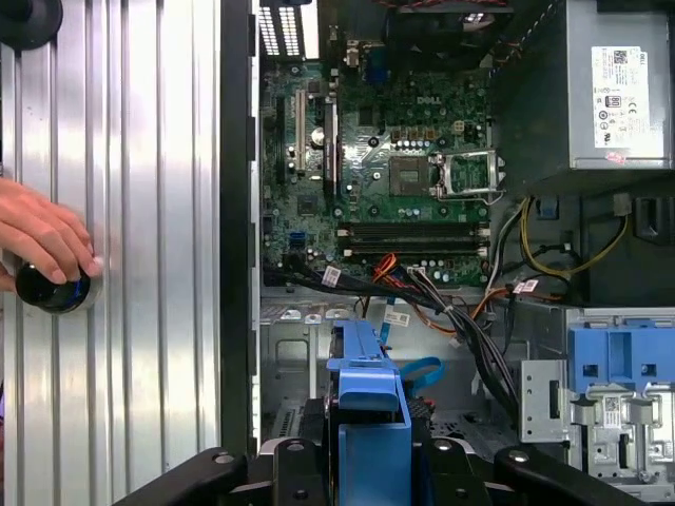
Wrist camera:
From the camera, how far is the knob at (47,291)? (Unit: mm) A rough figure will do. Number only. If it isn't there, say absent.
Answer:
414
Give me the depth of the surface at (586,210). (Unit: mm) A rough figure will do. Number only.
Answer:
455
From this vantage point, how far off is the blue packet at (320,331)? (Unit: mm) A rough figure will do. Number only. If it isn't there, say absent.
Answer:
absent
